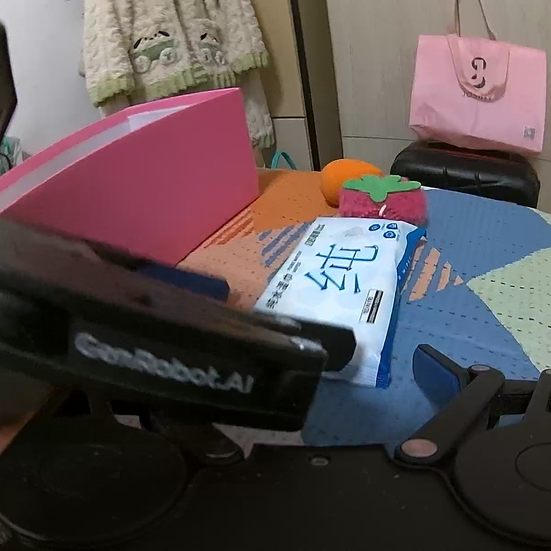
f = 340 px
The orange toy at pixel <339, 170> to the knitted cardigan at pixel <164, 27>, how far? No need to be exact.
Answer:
81cm
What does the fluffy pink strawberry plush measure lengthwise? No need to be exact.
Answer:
6cm
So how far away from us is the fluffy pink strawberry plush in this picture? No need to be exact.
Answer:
24cm
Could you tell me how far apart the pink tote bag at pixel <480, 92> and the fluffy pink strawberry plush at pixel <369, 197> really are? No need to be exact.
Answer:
61cm
